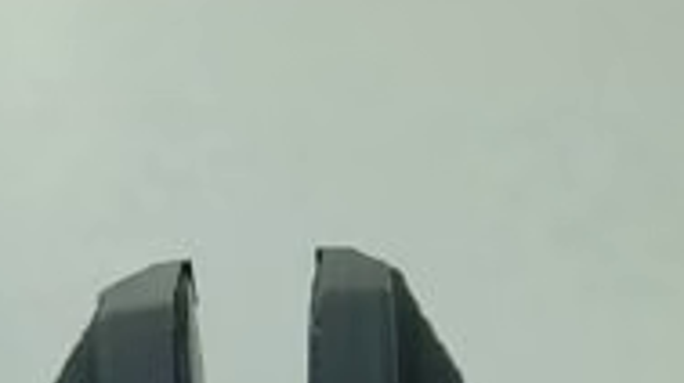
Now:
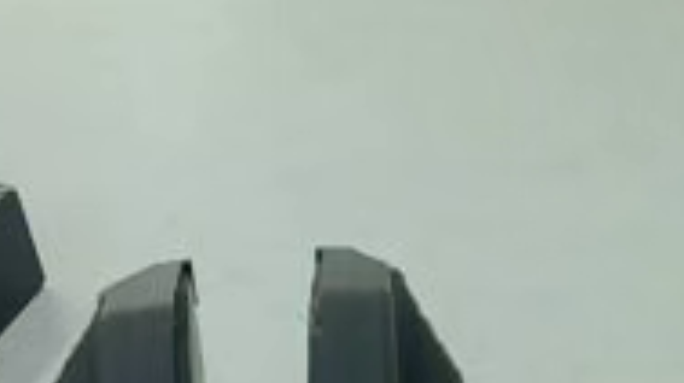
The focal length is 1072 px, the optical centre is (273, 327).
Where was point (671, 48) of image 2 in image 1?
[430, 225]
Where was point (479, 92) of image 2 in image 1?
[259, 255]
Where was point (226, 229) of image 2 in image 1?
[9, 381]
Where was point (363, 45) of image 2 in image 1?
[163, 199]
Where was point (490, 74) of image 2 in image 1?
[271, 238]
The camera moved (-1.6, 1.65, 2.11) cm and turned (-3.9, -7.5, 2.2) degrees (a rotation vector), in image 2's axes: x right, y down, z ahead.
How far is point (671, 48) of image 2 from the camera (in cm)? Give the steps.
Match in image 1: (430, 225)
Lens distortion: small
Corrected for the turn = (430, 225) rotated by (3.9, 7.5, -2.2) degrees = (573, 138)
Parallax in x = 573 - 671 = -98 px
Pixels from centre = 573 - 273 = 300 px
Depth = (focal length * move right - pixels from centre * move ahead) / parallax = (1072 * (-1.6) - 300 * 2.11) / (-98) = (-1715.2 - 633) / (-98) = -2348.2 / (-98) = 24.0 cm
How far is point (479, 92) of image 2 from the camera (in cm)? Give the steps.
Match in image 1: (259, 255)
Lens distortion: small
Corrected for the turn = (259, 255) rotated by (3.9, 7.5, -2.2) degrees = (396, 178)
Parallax in y = 178 - 92 = 86 px
Pixels from centre = 178 - 327 = -149 px
Depth = (focal length * move down - pixels from centre * move ahead) / parallax = (1072 * 1.65 - (-149) * 2.11) / 86 = (1768.8 - (-314.39)) / 86 = 2083.19 / 86 = 24.2 cm
